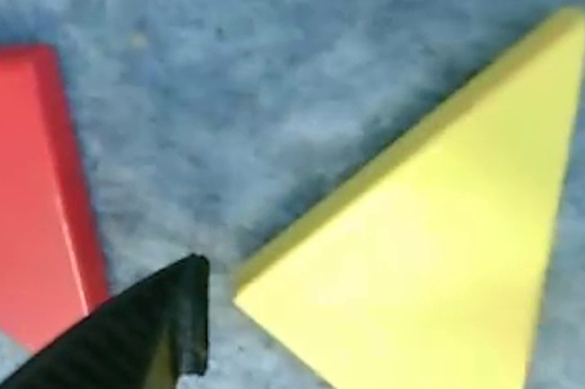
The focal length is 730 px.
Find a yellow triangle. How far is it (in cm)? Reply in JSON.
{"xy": [402, 288], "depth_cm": 11.7}
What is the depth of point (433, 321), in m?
0.12
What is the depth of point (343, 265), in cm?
11.7
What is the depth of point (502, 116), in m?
0.10
